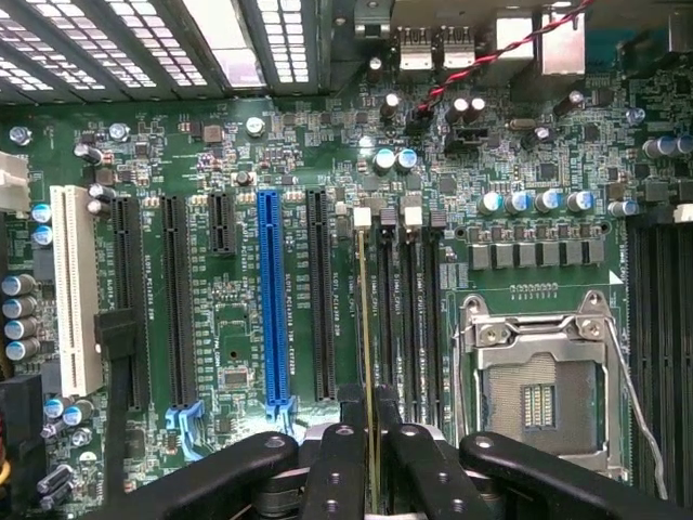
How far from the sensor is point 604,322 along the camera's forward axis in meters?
0.189

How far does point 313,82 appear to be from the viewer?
0.176 m

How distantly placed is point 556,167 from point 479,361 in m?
0.094

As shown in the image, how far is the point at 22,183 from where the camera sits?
177mm

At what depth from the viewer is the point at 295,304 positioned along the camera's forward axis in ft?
0.619

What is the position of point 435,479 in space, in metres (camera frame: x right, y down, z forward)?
(0.018, 0.042, 0.084)

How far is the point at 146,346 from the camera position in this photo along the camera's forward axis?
0.185m

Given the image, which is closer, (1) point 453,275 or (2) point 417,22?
(2) point 417,22

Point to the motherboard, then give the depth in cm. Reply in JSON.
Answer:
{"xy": [234, 330], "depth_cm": 18.8}

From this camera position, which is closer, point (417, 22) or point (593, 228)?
point (417, 22)

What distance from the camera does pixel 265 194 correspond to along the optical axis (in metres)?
0.177

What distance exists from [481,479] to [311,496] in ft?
0.134

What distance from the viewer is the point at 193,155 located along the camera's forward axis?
18.6 centimetres

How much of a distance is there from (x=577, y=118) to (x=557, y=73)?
4.0 cm

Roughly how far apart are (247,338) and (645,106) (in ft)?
0.688

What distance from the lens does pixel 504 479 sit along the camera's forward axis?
9.3cm

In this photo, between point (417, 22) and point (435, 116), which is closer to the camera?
point (417, 22)

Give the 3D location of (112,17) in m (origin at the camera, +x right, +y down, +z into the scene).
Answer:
(-0.068, -0.072, 0.122)
